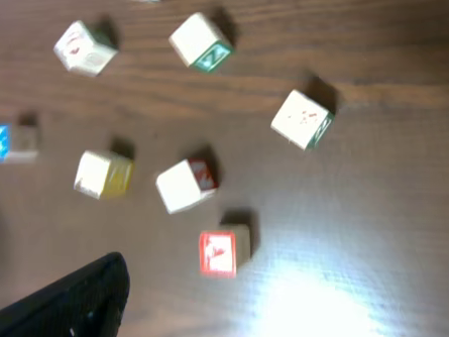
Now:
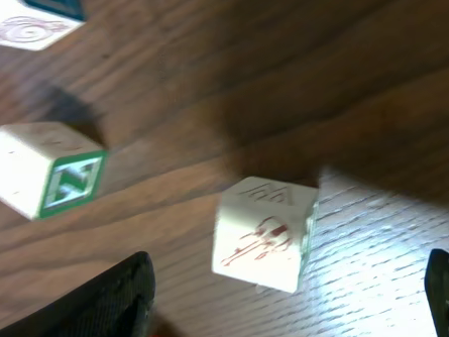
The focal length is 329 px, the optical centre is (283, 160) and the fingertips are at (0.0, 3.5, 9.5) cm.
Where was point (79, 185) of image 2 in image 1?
[213, 60]
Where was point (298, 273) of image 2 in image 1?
[312, 136]
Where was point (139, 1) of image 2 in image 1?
out of view
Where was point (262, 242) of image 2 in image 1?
[303, 117]
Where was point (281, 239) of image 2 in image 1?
[312, 118]
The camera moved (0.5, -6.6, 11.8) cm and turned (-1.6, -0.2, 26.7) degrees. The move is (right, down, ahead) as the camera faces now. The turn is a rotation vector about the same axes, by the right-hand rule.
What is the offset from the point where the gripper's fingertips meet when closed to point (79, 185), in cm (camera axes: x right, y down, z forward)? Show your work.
In image 1: (213, 60)
Lens distortion: small
Corrected for the turn = (213, 60) rotated by (1.6, 0.2, -26.7) degrees = (174, 93)
Shift in x = 174 - 79 = 95 px
Pixels from centre = 174 - 283 = -109 px
Depth = (focal length * move right - pixels from centre * move ahead) / shift = (329 * 0.5 - (-109) * 11.8) / 95 = (164.5 - (-1286.2)) / 95 = 1450.7 / 95 = 15.3 cm
Right of the camera = (x - centre x) * depth / focal length = (79 - 283) * 15.3 / 329 = -9.5 cm
Down from the camera = (y - centre y) * depth / focal length = (185 - 160) * 15.3 / 329 = 1.2 cm
Offset = (right, down, depth) - fingertips = (-9.5, 1.2, 15.3) - (0.0, 3.5, 9.5) = (-9.5, -2.3, 5.8) cm
Between the fingers? no
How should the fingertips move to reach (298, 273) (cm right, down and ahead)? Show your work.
In image 1: (312, 136)
Lens distortion: small
Corrected for the turn = (312, 136) rotated by (1.6, 0.2, -26.7) degrees = (297, 116)
Shift in y = 116 - 273 = -157 px
Pixels from centre = 116 - 160 = -44 px
Depth = (focal length * move down - pixels from centre * move ahead) / shift = (329 * (-6.6) - (-44) * 11.8) / (-157) = (-2171.4 - (-519.2)) / (-157) = -1652.2 / (-157) = 10.5 cm
Right of the camera = (x - centre x) * depth / focal length = (298 - 283) * 10.5 / 329 = 0.5 cm
Down from the camera = (y - centre y) * depth / focal length = (273 - 160) * 10.5 / 329 = 3.6 cm
Offset = (right, down, depth) - fingertips = (0.5, 3.6, 10.5) - (0.0, 3.5, 9.5) = (0.5, 0.1, 1.0) cm
Between the fingers? maybe
